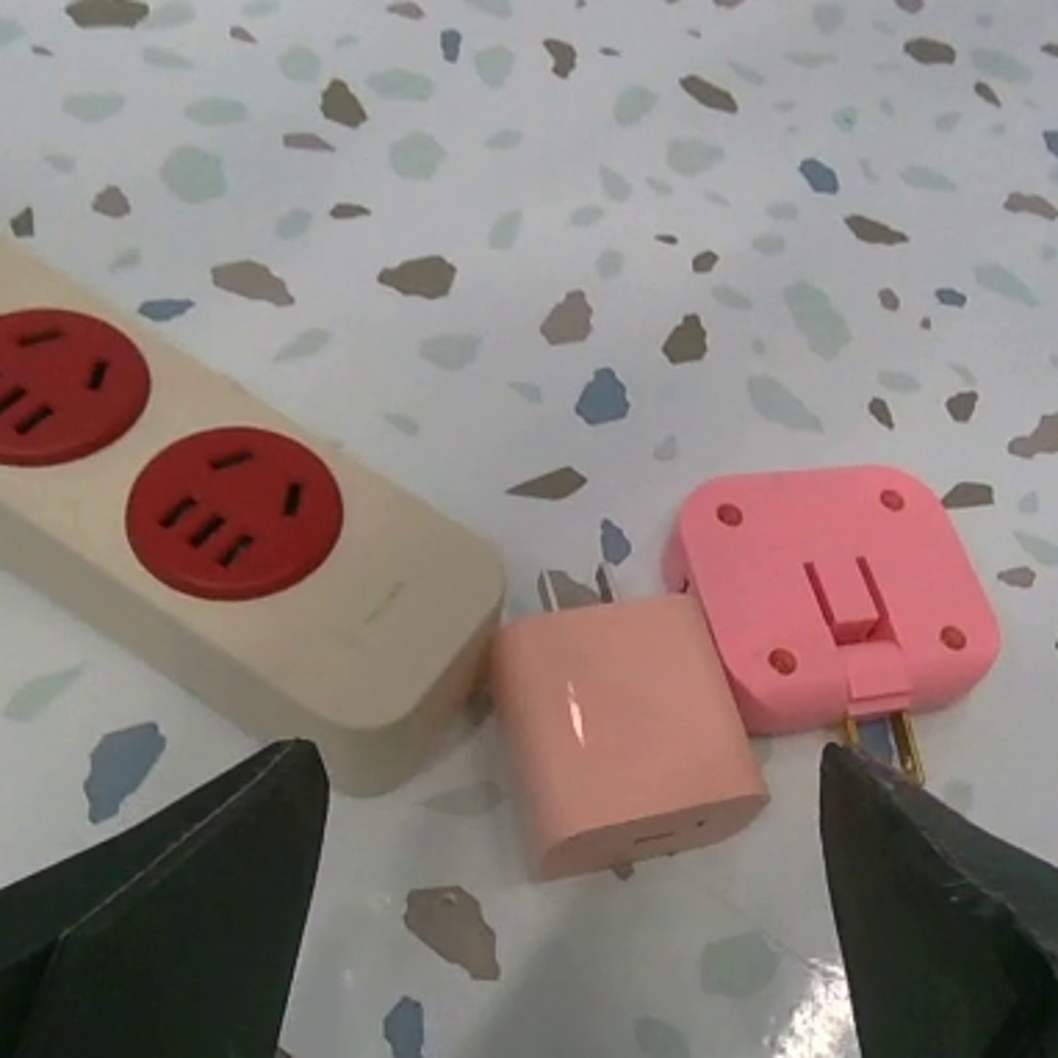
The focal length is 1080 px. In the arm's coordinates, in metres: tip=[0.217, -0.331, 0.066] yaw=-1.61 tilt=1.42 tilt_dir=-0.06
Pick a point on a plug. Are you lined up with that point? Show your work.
Plug: at (621, 721)
Spot straight below the gripper: (525, 899)
Offset right in the image ≈ 0.013 m
Offset up in the image ≈ 0.026 m
Image right, in the arm's axes = (cos(yaw), sin(yaw)) = (cos(-1.61), sin(-1.61)) = (-0.039, -0.999)
Image up, in the arm's axes = (-sin(yaw), cos(yaw)) = (0.999, -0.039)
Move = offset right × image right + offset up × image up = 0.013 × (-0.039, -0.999) + 0.026 × (0.999, -0.039) = (0.025, -0.014) m
Target = tip + move = (0.217, -0.331) + (0.025, -0.014) = (0.242, -0.345) m
Distance to move = √(0.025² + (-0.014)²) = 0.029 m
Lined up (within 0.02 m)? 0.029 ≥ 0.02, so no
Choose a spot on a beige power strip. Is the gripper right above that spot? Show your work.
Beige power strip: at (364, 652)
Spot straight below the gripper: (525, 899)
Offset right in the image ≈ -0.032 m
Offset up in the image ≈ 0.032 m
Image right, in the arm's axes = (cos(yaw), sin(yaw)) = (cos(-1.61), sin(-1.61)) = (-0.039, -0.999)
Image up, in the arm's axes = (-sin(yaw), cos(yaw)) = (0.999, -0.039)
Move = offset right × image right + offset up × image up = -0.032 × (-0.039, -0.999) + 0.032 × (0.999, -0.039) = (0.033, 0.031) m
Target = tip + move = (0.217, -0.331) + (0.033, 0.031) = (0.250, -0.300) m
Distance to move = √(0.033² + 0.031²) = 0.045 m
Lined up (within 0.02 m)? 0.045 ≥ 0.02, so no
